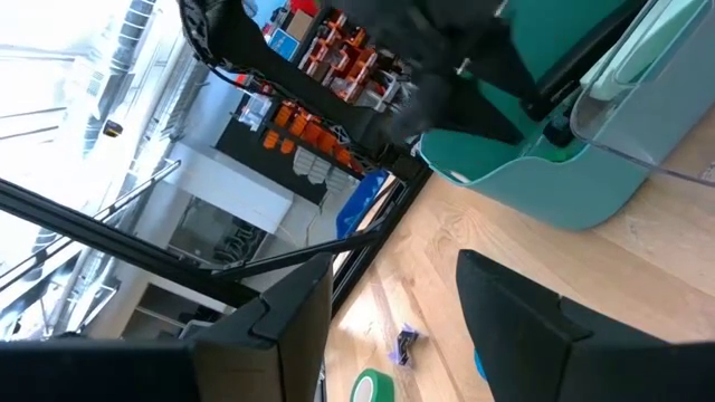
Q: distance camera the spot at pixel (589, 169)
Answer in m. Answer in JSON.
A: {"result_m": 0.25}
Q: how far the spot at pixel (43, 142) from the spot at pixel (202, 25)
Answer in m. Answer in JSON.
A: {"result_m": 3.90}
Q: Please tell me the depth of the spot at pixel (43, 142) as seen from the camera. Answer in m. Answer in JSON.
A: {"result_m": 3.23}
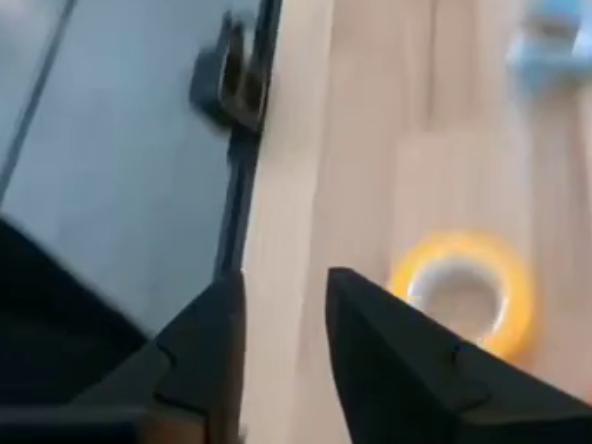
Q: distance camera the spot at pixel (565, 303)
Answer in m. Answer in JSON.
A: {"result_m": 0.26}
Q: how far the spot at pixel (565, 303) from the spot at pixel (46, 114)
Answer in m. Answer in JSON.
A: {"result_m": 2.07}
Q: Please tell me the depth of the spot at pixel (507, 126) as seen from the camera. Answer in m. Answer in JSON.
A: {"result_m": 0.30}
